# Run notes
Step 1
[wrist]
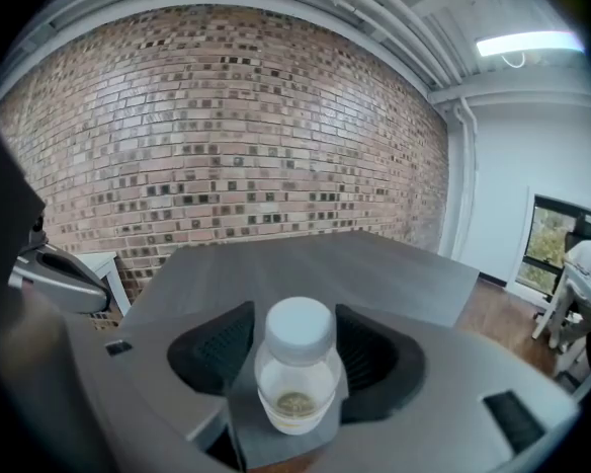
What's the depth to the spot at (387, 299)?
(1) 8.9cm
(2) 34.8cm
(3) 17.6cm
(2)
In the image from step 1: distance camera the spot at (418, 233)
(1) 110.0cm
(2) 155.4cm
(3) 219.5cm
(2)
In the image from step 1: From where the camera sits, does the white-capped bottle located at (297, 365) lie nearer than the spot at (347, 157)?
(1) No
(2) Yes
(2)
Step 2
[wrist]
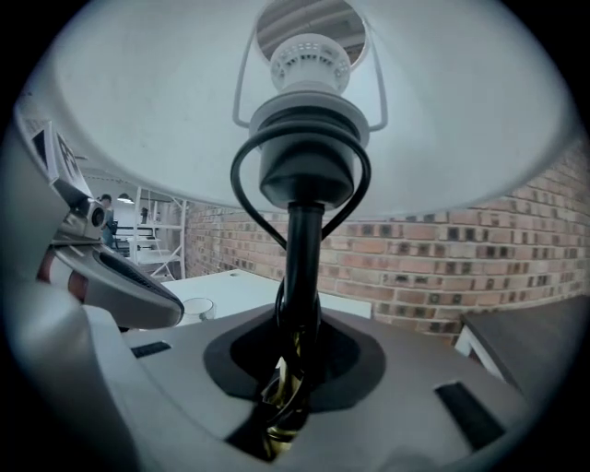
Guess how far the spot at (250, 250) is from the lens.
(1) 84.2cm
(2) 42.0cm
(1)
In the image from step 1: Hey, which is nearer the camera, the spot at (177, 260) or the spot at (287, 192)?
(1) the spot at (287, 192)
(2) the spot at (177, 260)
(2)
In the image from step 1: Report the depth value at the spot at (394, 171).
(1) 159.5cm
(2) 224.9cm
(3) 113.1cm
(3)
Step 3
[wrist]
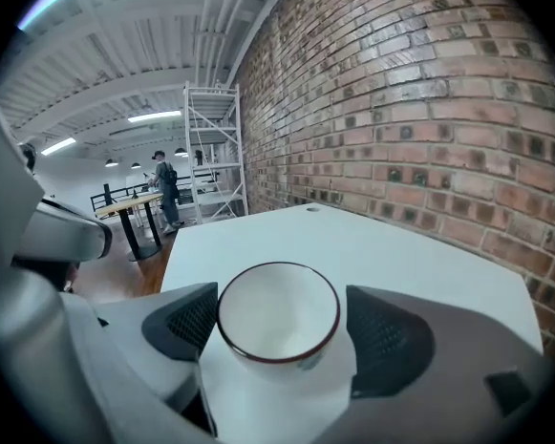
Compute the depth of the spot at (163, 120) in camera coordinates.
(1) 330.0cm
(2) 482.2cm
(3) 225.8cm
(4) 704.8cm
(1)
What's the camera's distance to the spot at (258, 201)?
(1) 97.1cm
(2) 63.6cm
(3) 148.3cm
(3)
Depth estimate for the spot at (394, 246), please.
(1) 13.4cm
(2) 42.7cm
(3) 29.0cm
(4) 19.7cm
(3)
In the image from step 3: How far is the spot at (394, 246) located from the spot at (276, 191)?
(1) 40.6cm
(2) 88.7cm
(2)
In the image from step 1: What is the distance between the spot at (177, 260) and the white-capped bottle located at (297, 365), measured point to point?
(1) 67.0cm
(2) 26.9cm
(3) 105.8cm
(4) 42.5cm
(1)
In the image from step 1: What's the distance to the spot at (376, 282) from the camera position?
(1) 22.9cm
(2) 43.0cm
(2)
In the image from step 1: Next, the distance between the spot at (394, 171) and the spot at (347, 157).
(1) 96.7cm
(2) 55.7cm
(2)
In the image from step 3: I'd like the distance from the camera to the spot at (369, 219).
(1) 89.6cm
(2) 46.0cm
(2)
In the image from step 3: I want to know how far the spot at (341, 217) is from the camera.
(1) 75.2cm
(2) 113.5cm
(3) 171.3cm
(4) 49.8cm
(4)
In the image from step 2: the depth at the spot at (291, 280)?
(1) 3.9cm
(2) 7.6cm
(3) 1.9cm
(2)
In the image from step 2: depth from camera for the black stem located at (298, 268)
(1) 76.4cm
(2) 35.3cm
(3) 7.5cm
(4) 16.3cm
(3)
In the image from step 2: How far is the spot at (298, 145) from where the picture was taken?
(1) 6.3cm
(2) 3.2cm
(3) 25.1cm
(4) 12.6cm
(1)
